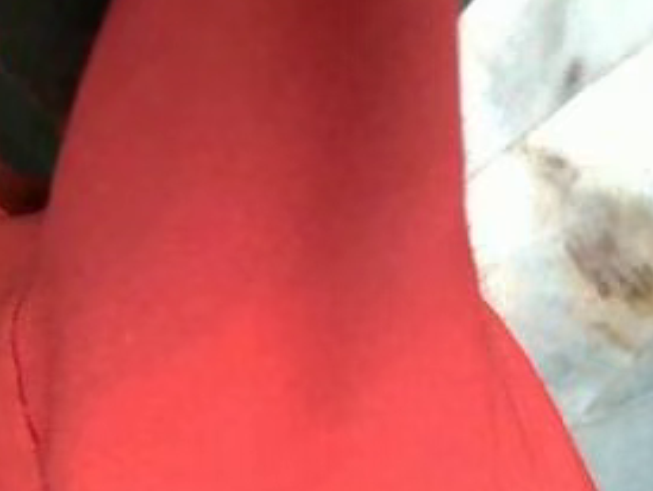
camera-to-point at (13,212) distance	9.0 centimeters
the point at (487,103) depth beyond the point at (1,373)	71.4 centimeters
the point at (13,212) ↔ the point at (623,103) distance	80.4 centimeters
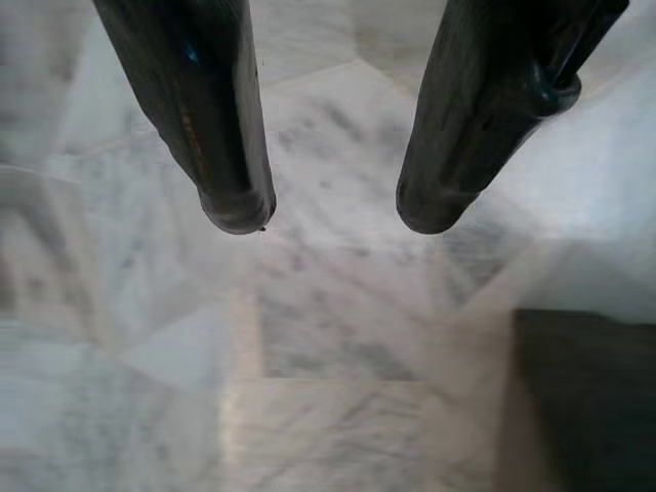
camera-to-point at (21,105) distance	80.2 centimeters
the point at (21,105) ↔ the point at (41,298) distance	39.5 centimeters
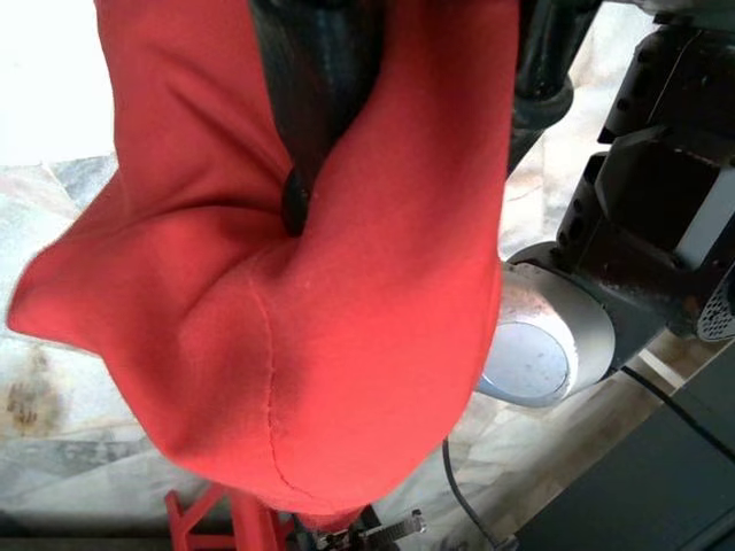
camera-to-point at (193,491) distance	119.2 centimeters
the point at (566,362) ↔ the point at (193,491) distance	121.2 centimeters
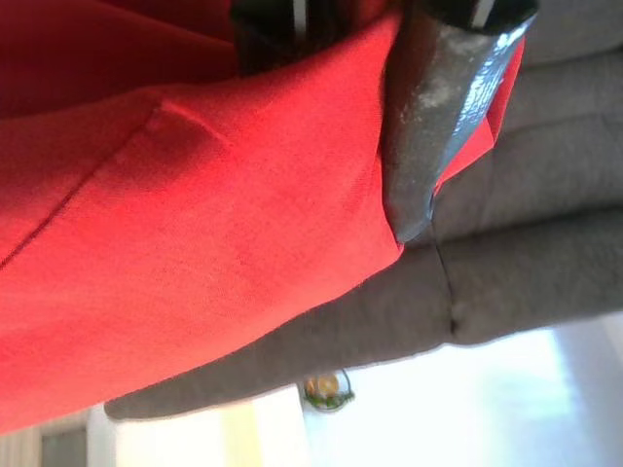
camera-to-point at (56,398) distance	7.2 centimeters
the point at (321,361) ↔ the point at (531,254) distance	47.0 centimeters
